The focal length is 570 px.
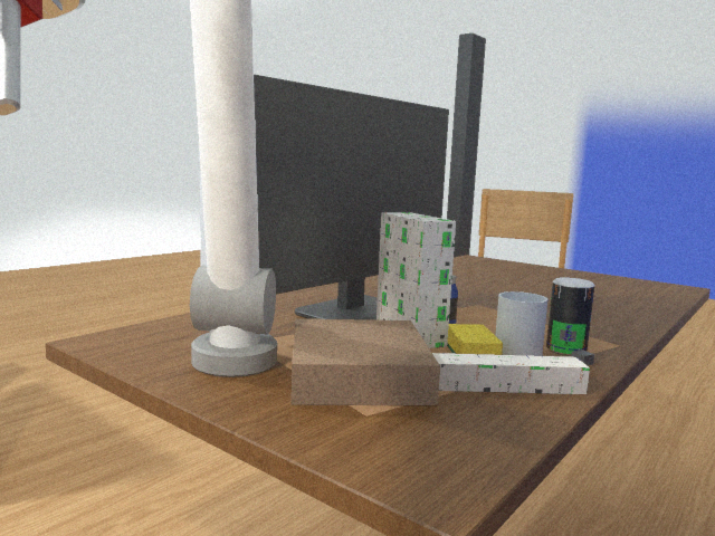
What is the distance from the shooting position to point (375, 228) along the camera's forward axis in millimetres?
1179

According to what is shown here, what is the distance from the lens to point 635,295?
4.823ft

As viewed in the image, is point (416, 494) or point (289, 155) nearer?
point (416, 494)

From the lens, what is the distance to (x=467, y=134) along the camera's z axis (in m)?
2.841

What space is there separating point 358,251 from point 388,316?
0.550ft

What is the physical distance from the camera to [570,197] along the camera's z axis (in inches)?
105.98

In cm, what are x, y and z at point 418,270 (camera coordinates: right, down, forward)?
(9.9, 0.5, 93.9)

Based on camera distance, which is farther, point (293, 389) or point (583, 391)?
point (583, 391)

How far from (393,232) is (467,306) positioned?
0.352 m

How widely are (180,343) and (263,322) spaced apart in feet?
0.711

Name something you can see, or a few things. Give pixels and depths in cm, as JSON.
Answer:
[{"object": "can", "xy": [570, 315], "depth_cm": 94.4}, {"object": "monitor", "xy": [339, 184], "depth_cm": 107.6}, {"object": "sponge", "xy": [473, 340], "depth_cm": 90.2}, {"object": "box", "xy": [417, 273], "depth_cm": 94.2}]

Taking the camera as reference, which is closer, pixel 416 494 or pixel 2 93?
pixel 2 93

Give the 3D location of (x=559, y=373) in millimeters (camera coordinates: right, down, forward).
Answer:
(275, 144, 788)

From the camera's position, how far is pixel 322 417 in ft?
2.263

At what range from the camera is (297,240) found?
101.7cm

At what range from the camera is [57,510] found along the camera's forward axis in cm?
152.8

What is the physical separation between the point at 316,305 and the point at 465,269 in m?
0.693

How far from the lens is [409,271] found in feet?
3.169
